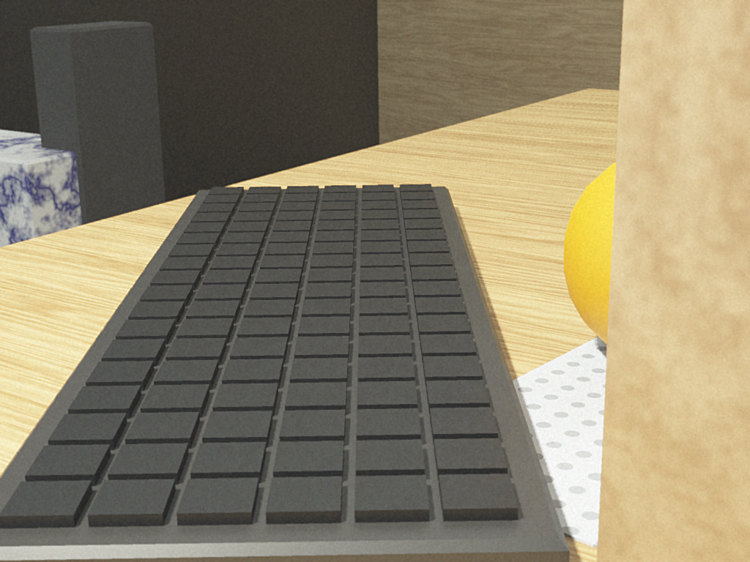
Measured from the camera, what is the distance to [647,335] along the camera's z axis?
0.199 meters

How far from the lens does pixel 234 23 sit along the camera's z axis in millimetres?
3852

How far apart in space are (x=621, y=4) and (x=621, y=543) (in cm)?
336.9

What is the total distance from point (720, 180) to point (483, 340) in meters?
0.168

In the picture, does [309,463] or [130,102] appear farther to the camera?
[130,102]

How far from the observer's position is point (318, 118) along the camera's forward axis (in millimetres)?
4178

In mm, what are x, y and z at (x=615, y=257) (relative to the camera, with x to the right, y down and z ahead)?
(44, -4, 200)

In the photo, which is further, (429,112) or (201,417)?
(429,112)

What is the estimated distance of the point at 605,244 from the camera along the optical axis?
33.3cm

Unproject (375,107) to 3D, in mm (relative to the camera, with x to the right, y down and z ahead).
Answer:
(1, -685, 4346)

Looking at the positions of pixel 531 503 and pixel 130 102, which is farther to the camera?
pixel 130 102

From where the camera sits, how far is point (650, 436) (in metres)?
0.203

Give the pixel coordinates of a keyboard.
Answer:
[290,399]

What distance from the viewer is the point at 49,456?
0.263 meters

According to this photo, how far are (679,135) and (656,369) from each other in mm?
43

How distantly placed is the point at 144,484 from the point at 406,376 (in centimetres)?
8.8

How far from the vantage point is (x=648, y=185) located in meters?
0.192

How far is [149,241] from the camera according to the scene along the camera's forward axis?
52.4cm
